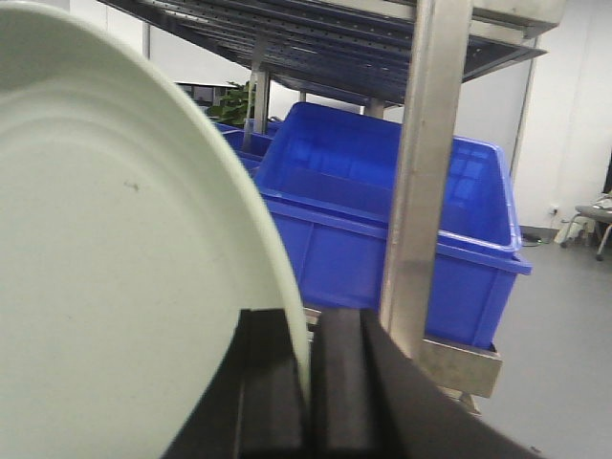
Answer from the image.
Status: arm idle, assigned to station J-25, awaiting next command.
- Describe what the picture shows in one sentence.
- A pale, round dish-like object fills the left side of the view, with dark gripper parts at the bottom and large blue bins on a metal rack behind it.
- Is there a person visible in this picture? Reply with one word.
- No
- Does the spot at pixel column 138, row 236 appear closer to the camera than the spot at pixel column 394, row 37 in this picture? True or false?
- True.
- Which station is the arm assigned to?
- The arm is assigned to station J-25.
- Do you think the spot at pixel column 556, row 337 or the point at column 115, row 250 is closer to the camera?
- The point at column 115, row 250.
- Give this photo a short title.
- Pale dish before blue bins
